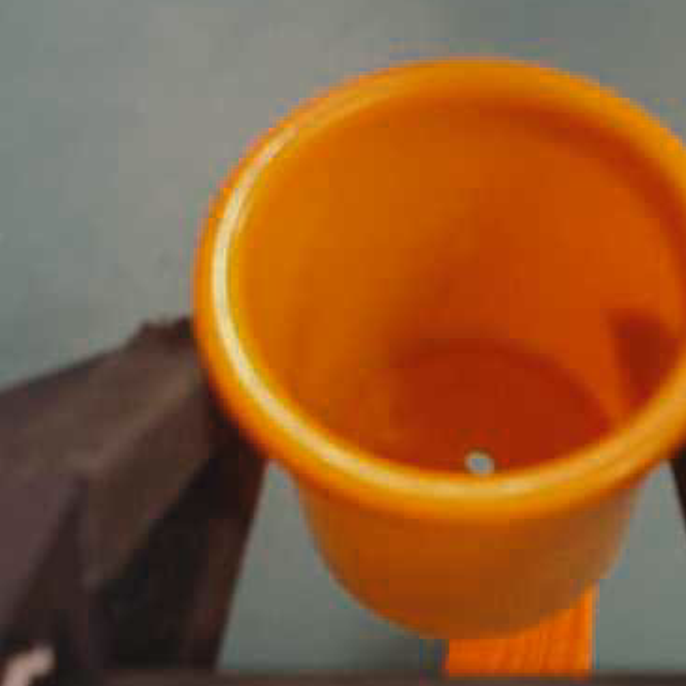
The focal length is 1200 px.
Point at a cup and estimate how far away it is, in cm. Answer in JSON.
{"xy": [468, 299], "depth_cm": 15.5}
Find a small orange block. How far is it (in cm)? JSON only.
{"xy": [529, 651], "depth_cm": 19.8}
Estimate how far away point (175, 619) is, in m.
0.11
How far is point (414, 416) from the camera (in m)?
0.16
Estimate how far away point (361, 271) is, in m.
0.15
